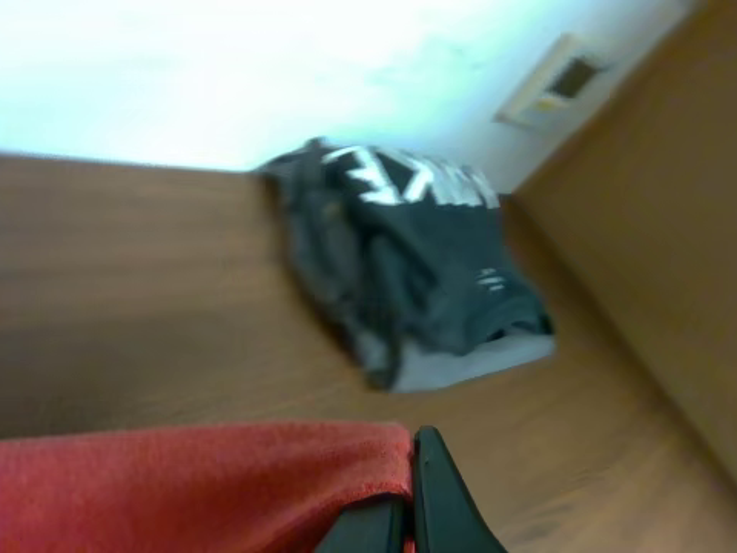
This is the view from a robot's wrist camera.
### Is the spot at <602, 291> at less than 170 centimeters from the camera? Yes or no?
yes

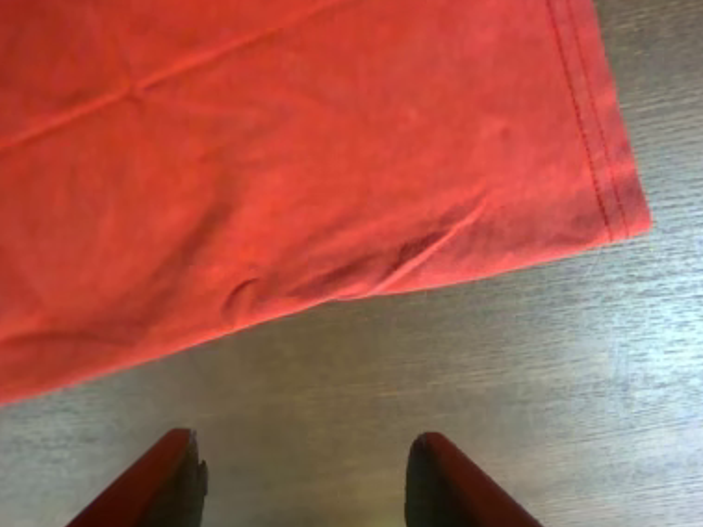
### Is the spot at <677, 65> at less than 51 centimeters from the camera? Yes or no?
yes

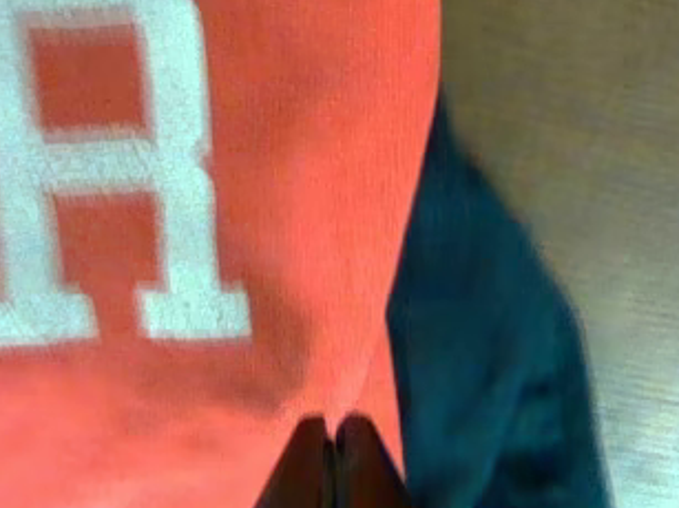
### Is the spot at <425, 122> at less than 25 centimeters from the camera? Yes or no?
yes

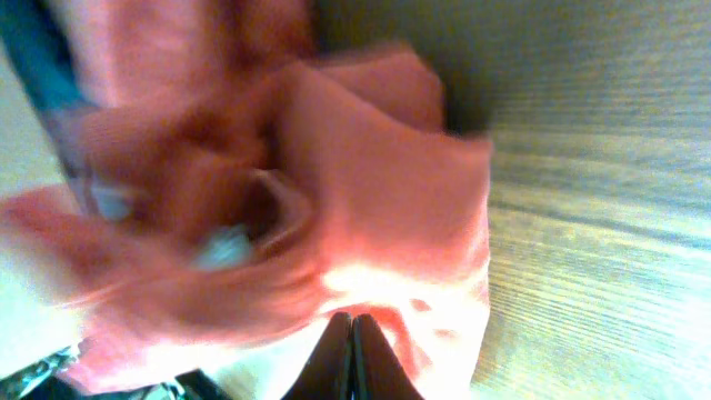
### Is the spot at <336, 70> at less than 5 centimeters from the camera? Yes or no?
no

